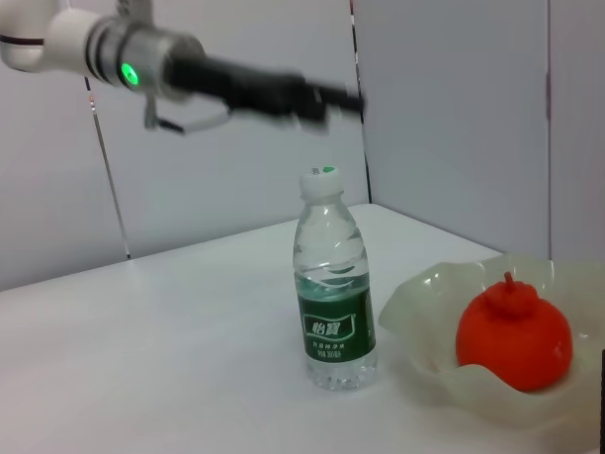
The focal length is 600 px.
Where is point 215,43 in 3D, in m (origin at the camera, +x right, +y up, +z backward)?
(-0.123, 0.259, -0.848)

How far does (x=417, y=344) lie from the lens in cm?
48.2

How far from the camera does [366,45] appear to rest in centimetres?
89.7

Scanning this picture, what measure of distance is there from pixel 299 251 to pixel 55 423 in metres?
0.247

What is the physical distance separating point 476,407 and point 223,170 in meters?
0.574

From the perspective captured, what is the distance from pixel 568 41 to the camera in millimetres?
560

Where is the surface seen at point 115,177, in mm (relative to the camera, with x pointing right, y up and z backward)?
(-264, 70, -849)

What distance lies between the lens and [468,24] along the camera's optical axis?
680 millimetres

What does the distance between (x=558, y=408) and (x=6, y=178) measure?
0.709m

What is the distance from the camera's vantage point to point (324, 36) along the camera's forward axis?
2.966 feet

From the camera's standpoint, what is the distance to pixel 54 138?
0.807 metres

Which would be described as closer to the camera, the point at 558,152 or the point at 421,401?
the point at 421,401

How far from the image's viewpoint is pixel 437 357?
0.496 meters

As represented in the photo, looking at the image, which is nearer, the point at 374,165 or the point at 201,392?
the point at 201,392

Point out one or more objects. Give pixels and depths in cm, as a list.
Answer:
- bottle [334,287]: 45.3 cm
- orange [514,330]: 44.6 cm

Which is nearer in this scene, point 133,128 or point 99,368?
point 99,368

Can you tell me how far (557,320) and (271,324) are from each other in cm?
28.1

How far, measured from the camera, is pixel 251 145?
910 mm
